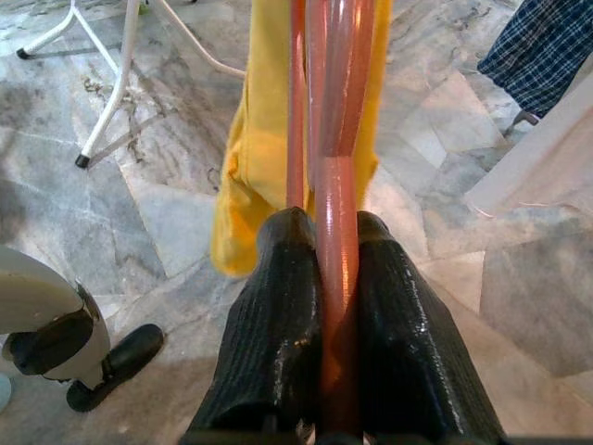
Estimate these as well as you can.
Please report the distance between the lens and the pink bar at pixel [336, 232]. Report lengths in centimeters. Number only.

7

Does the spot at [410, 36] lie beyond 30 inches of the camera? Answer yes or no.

Yes

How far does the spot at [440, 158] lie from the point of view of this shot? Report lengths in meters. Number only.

1.06

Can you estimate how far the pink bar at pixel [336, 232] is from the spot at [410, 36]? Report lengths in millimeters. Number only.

1464

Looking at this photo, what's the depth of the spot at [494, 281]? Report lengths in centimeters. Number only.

89

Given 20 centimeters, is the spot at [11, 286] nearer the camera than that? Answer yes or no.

No

